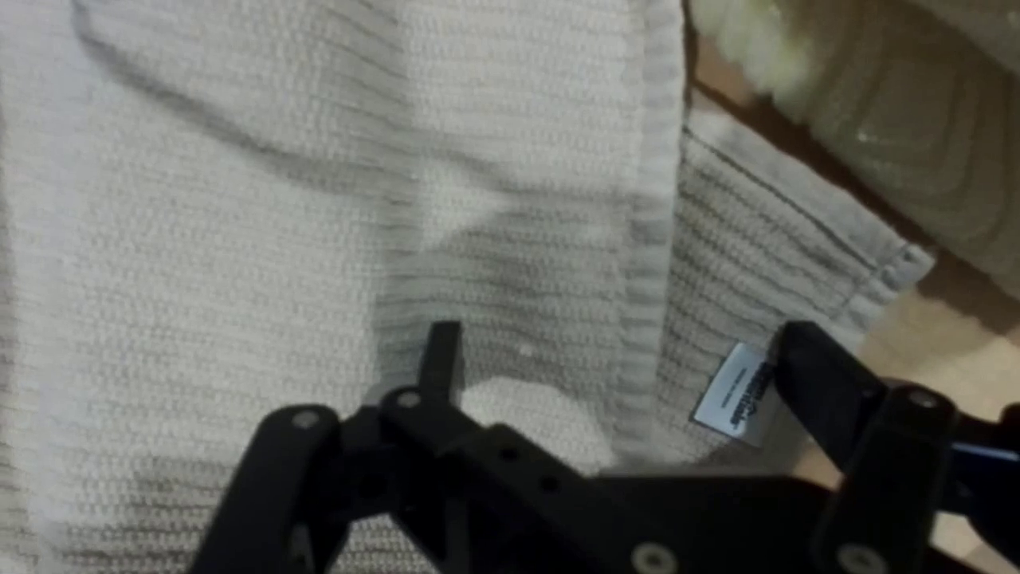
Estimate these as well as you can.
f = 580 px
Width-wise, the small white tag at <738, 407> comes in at 0.8 in.
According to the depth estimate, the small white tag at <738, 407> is 6.4 in from the camera.
